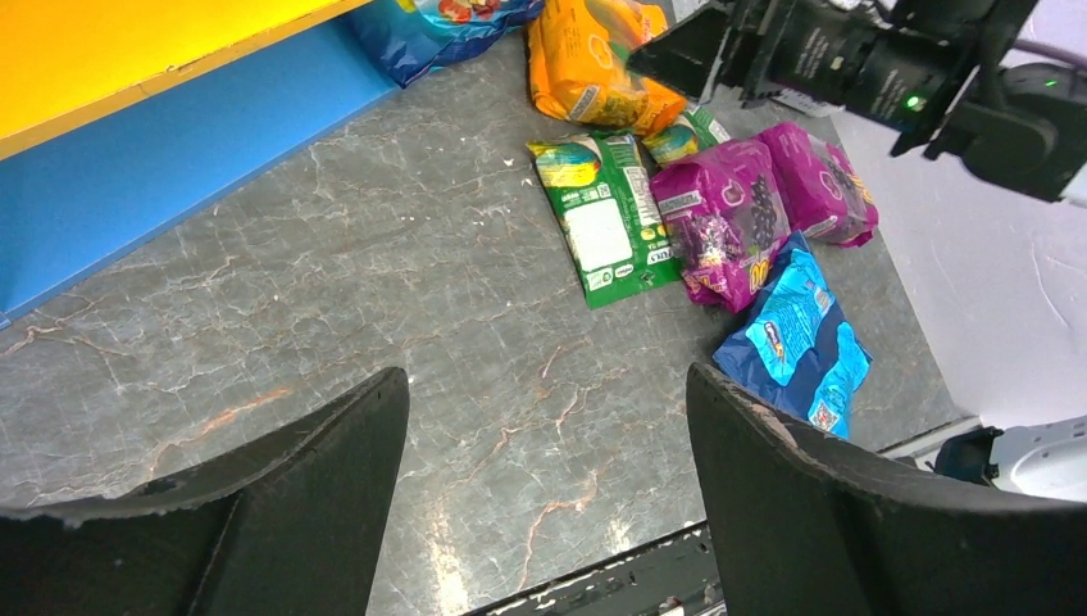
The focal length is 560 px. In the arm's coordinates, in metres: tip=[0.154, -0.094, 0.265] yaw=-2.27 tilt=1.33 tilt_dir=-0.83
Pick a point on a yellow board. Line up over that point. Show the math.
Yellow board: at (96, 54)
Going straight down, the gripper lands at: (363, 482)
Offset right in the picture ≈ -0.157 m
Offset up in the picture ≈ 0.154 m
Picture right, in the arm's axes = (cos(yaw), sin(yaw)) = (cos(-2.27), sin(-2.27)) = (-0.644, -0.765)
Picture up, in the arm's axes = (-sin(yaw), cos(yaw)) = (0.765, -0.644)
Move = offset right * picture right + offset up * picture up = -0.157 * (-0.644, -0.765) + 0.154 * (0.765, -0.644) = (0.219, 0.021) m
Target = tip + move = (0.154, -0.094) + (0.219, 0.021) = (0.373, -0.073) m
Length of the move = sqrt(0.219^2 + 0.021^2) = 0.220 m
Lined up already (within 0.02 m)? 0.220 >= 0.02, so no
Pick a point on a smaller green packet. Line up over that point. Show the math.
Smaller green packet: at (590, 167)
Going straight down, the gripper lands at: (363, 482)
Offset right in the picture ≈ 0.163 m
Offset up in the picture ≈ 0.283 m
Picture right, in the arm's axes = (cos(yaw), sin(yaw)) = (cos(-2.27), sin(-2.27)) = (-0.644, -0.765)
Picture up, in the arm's axes = (-sin(yaw), cos(yaw)) = (0.765, -0.644)
Move = offset right * picture right + offset up * picture up = 0.163 * (-0.644, -0.765) + 0.283 * (0.765, -0.644) = (0.112, -0.307) m
Target = tip + move = (0.154, -0.094) + (0.112, -0.307) = (0.266, -0.401) m
Length of the move = sqrt(0.112^2 + (-0.307)^2) = 0.327 m
Lined up already (within 0.02 m)? 0.327 >= 0.02, so no
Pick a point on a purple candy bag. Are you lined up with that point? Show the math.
Purple candy bag: at (714, 191)
Going straight down, the gripper lands at: (363, 482)
Offset right in the picture ≈ 0.271 m
Offset up in the picture ≈ 0.263 m
Picture right, in the arm's axes = (cos(yaw), sin(yaw)) = (cos(-2.27), sin(-2.27)) = (-0.644, -0.765)
Picture up, in the arm's axes = (-sin(yaw), cos(yaw)) = (0.765, -0.644)
Move = offset right * picture right + offset up * picture up = 0.271 * (-0.644, -0.765) + 0.263 * (0.765, -0.644) = (0.027, -0.377) m
Target = tip + move = (0.154, -0.094) + (0.027, -0.377) = (0.181, -0.471) m
Length of the move = sqrt(0.027^2 + (-0.377)^2) = 0.378 m
Lined up (within 0.02 m)? 0.378 >= 0.02, so no
